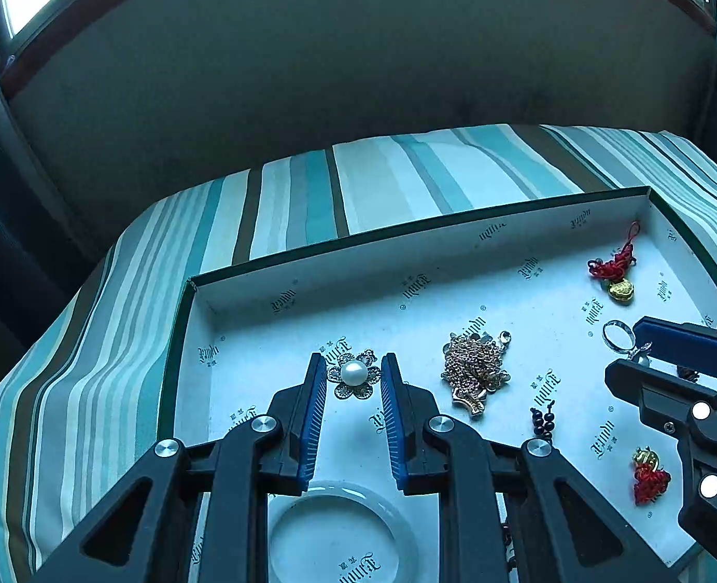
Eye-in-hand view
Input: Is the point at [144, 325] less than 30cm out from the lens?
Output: Yep
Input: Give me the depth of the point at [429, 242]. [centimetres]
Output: 17.1
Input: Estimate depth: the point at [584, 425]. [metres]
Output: 0.114
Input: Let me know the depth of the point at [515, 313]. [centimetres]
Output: 15.9
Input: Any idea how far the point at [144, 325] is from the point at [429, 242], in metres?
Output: 0.226
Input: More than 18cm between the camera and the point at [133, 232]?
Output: Yep
